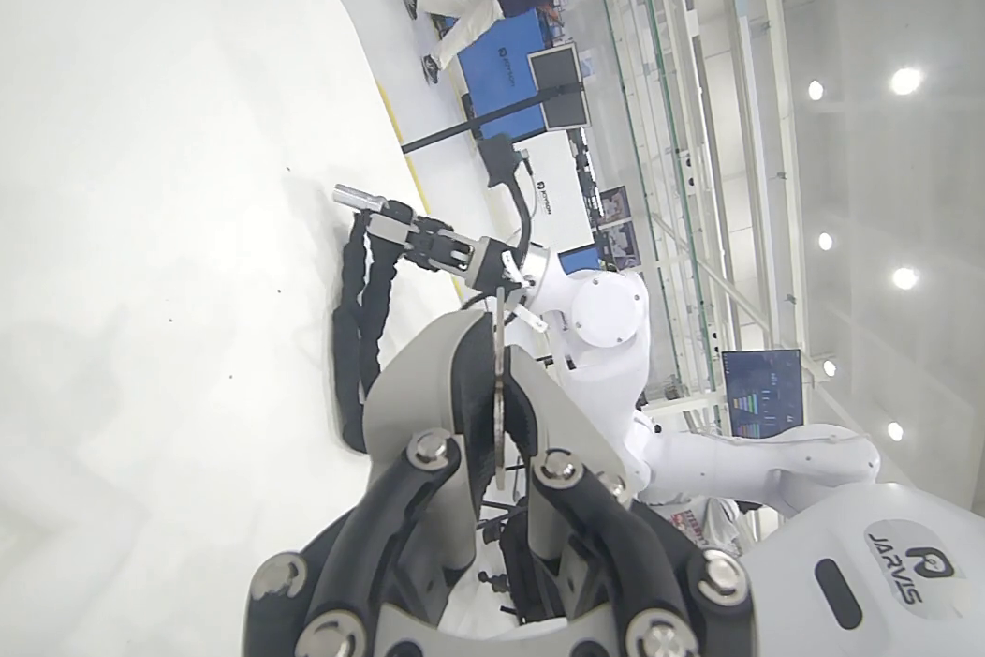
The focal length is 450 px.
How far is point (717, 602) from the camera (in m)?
0.066
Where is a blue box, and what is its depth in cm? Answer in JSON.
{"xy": [492, 81], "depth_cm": 419.1}
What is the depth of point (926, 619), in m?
0.317
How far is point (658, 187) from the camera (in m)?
5.639
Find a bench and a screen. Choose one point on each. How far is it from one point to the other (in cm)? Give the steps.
Bench: at (92, 111), depth ≈ 24.2 cm
Screen: at (765, 393), depth ≈ 386.5 cm
Gap across the image ≈ 262.5 cm
Depth gap = 386.5 - 24.2 = 362.3 cm
Distance = sqrt(gap across the image^2 + depth gap^2) = sqrt(262.5^2 + 362.3^2) = 447.4 cm
